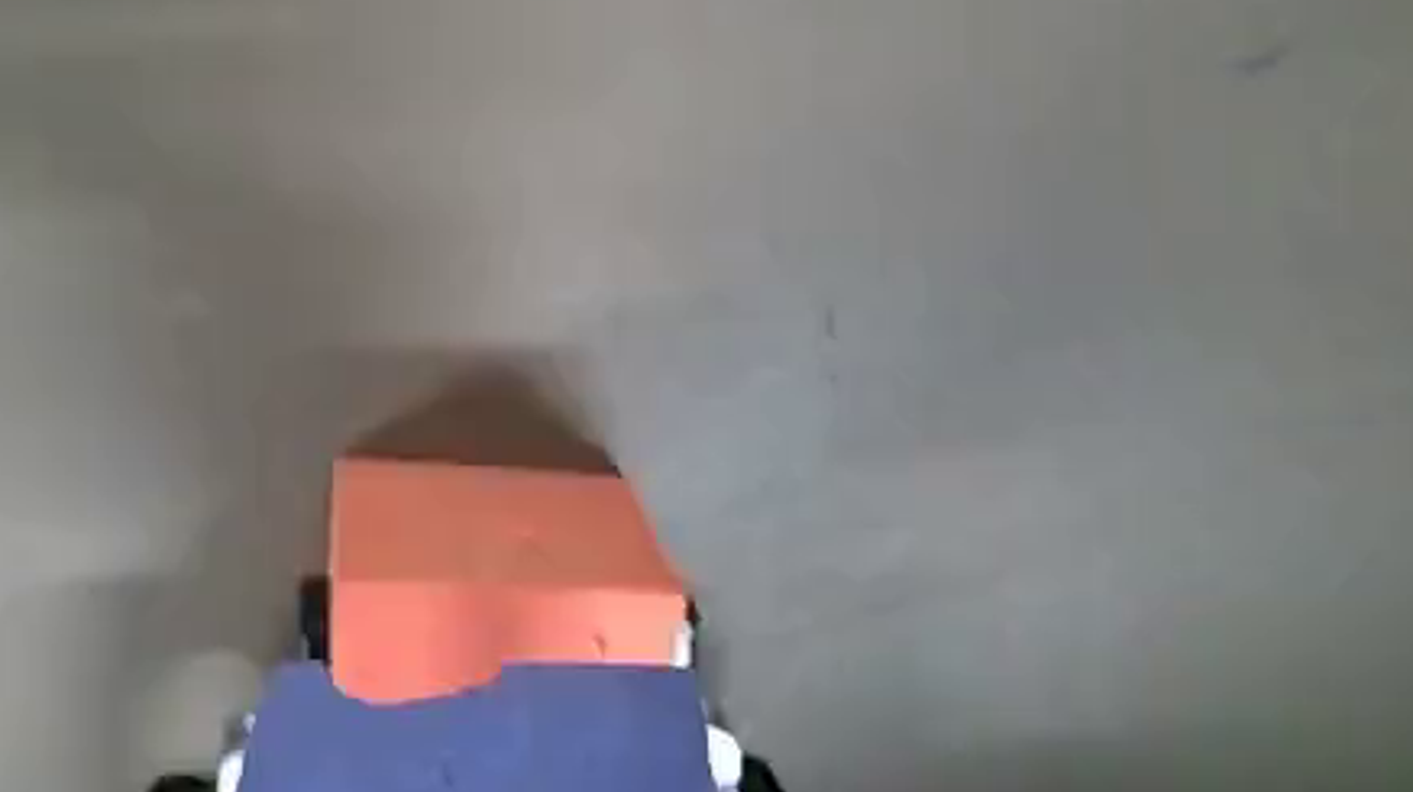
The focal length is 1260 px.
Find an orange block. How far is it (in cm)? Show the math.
Location: (470, 570)
Edge pixels: (331, 580), (677, 580)
Apparent size = 677 - 331 = 346 px
Actual size: about 5.5 cm
Depth = focal length * actual size / apparent size = 1260 * 5.5 / 346 = 20.0 cm
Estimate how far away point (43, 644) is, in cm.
26.6
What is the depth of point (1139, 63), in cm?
25.7
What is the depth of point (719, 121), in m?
0.250
